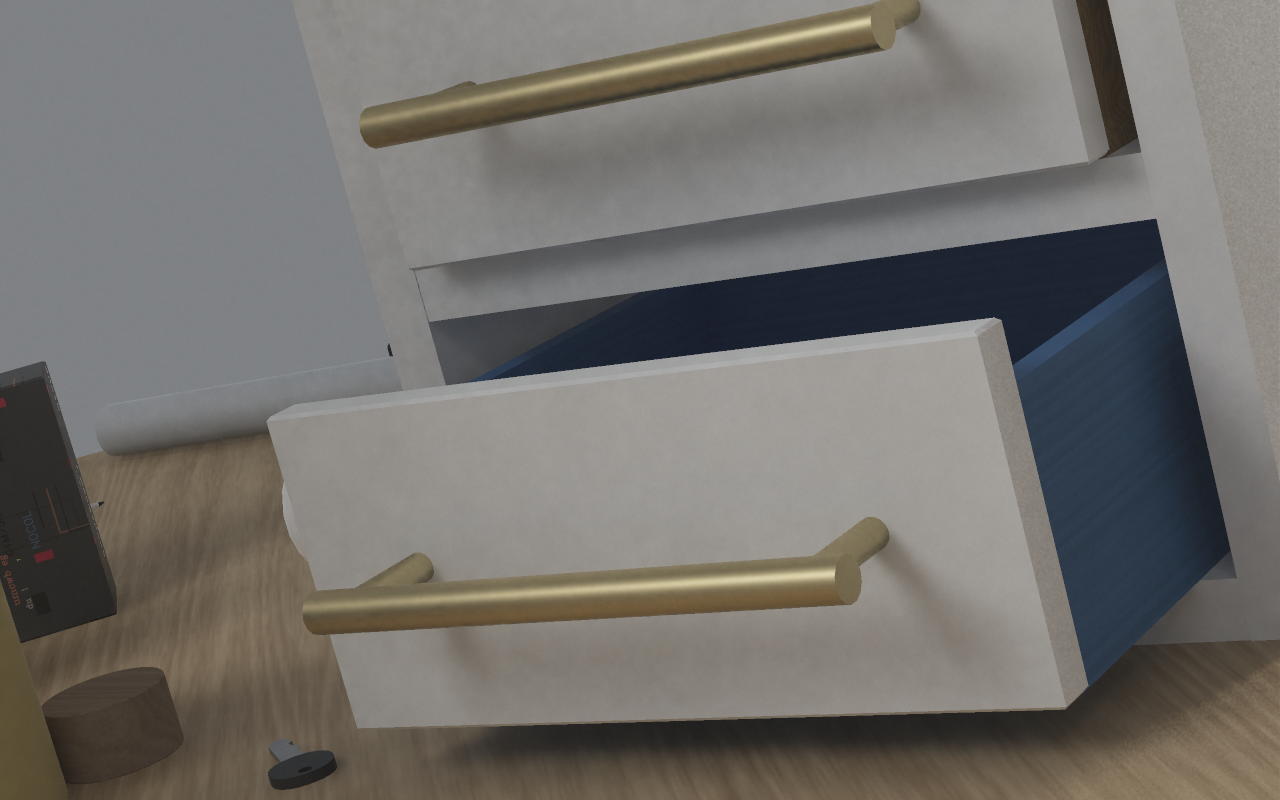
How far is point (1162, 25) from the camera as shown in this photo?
62.9 centimetres

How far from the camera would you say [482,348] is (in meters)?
0.79

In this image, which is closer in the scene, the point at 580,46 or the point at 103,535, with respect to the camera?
the point at 580,46

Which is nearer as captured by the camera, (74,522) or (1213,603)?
(1213,603)

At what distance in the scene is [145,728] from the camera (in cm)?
80.2

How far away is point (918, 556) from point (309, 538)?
0.18 m

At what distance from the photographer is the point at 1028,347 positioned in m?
0.80

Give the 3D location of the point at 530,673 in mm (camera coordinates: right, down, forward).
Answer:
(-27, 68, 685)

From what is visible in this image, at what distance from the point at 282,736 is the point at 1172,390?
0.28 m

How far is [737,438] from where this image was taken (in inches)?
24.72

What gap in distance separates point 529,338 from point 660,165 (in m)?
0.12

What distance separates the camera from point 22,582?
99.0cm

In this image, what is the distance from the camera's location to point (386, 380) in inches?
47.99

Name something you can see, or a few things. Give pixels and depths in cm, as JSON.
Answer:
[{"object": "key", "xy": [298, 765], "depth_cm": 75.6}]

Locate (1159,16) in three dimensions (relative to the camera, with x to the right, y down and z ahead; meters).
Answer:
(0.119, -0.088, 0.628)

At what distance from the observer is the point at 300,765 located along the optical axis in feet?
2.48

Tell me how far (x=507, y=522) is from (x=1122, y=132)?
0.18 metres
